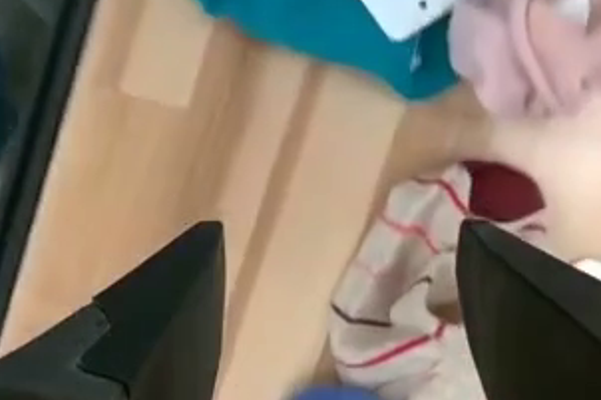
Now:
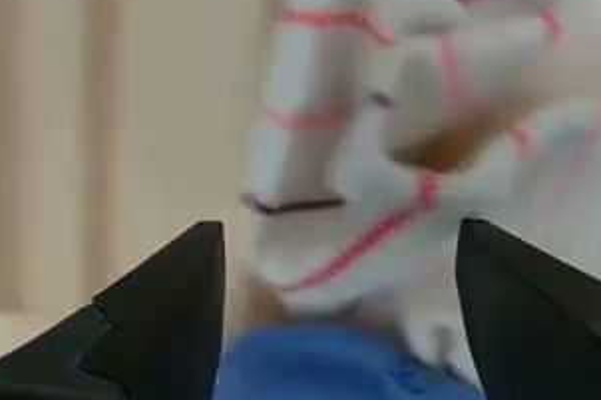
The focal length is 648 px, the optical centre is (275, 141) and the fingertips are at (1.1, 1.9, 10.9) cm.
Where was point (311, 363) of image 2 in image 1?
out of view
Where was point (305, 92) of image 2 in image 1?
[386, 262]
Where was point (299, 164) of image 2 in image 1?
[374, 299]
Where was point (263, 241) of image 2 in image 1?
[343, 336]
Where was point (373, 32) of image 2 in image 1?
[429, 244]
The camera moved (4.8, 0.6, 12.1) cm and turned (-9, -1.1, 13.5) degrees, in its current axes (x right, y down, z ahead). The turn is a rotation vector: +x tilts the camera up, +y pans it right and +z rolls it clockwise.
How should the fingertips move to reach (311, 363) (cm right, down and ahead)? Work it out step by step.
Same point in image 1: out of view, so can't triangulate
Depth ≈ 15.4 cm
Right of the camera = (x - centre x) × depth / focal length = (311 - 275) × 15.4 / 648 = 0.9 cm
Down from the camera = (y - centre y) × depth / focal length = (363 - 141) × 15.4 / 648 = 5.3 cm
From the fingertips = (right, down, depth) - fingertips = (0.9, 5.3, 15.4) - (1.1, 1.9, 10.9) = (-0.2, 3.4, 4.5) cm
Is that point where the fingertips would close? no
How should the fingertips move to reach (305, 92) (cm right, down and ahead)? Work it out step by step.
Same point in image 1: (386, 262)
Lens distortion: small
Corrected for the turn = (386, 262) rotated by (9, 1.1, -13.5) degrees = (410, 130)
Disparity in x = 410 - 305 = 105 px
Pixels from centre = 410 - 275 = 135 px
Depth = (focal length × move right - pixels from centre × move ahead) / disparity = (648 × 4.8 - 135 × 12.1) / 105 = (3110.4 - 1633.5) / 105 = 1476.9 / 105 = 14.1 cm
Right of the camera = (x - centre x) × depth / focal length = (305 - 275) × 14.1 / 648 = 0.7 cm
Down from the camera = (y - centre y) × depth / focal length = (92 - 141) × 14.1 / 648 = -1.1 cm
From the fingertips = (right, down, depth) - fingertips = (0.7, -1.1, 14.1) - (1.1, 1.9, 10.9) = (-0.4, -3.0, 3.2) cm
Is that point where the fingertips would close? no
